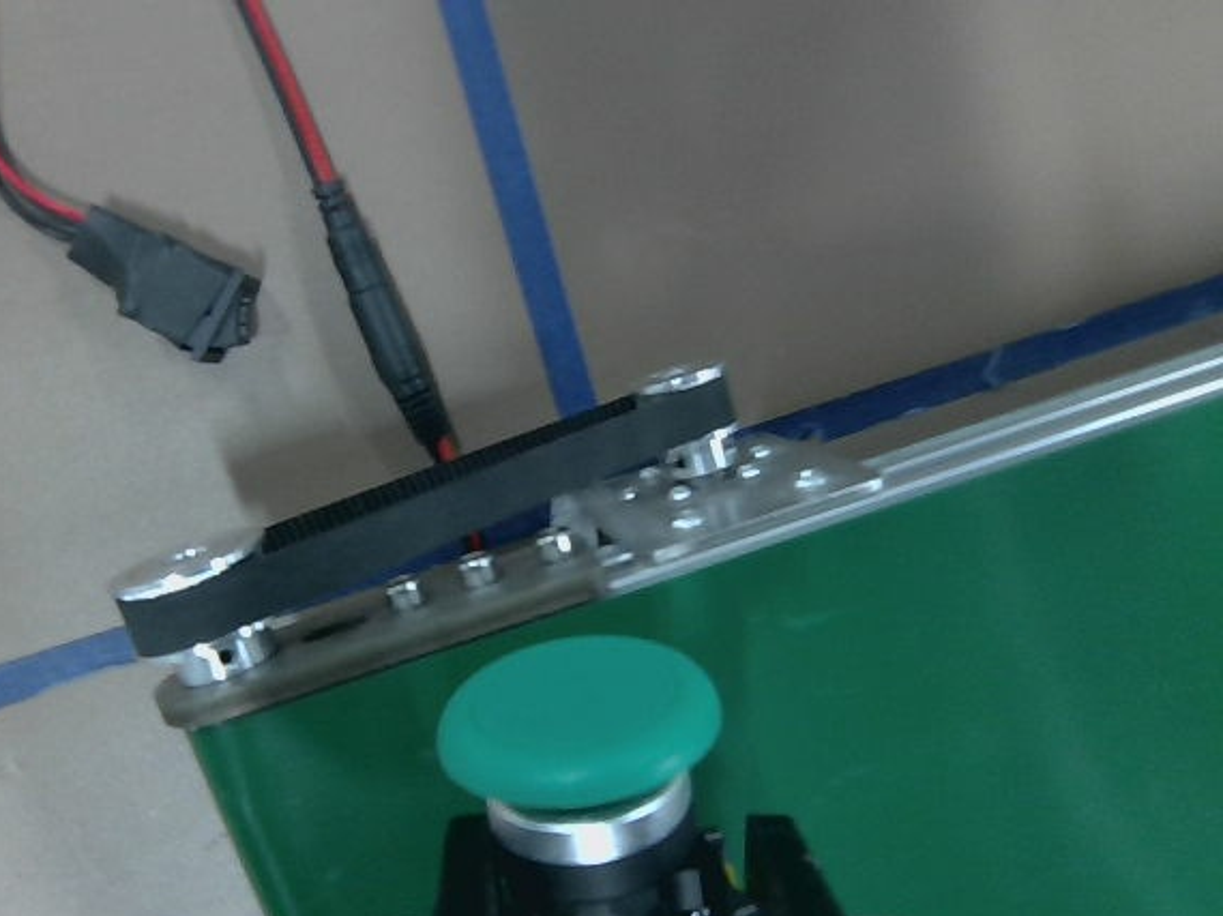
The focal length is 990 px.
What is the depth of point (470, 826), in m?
0.153
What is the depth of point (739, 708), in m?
0.186
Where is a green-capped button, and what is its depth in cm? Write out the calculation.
Position in the image: (576, 719)
Edges: (441, 750), (714, 695)
Size in pixels = √((714 − 441)² + (750 − 695)²) = 278 px
Actual size ≈ 4.0 cm
Depth = focal length × actual size ÷ size in pixels = 990 × 4.0 ÷ 278 = 14.2 cm
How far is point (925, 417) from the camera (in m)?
0.255
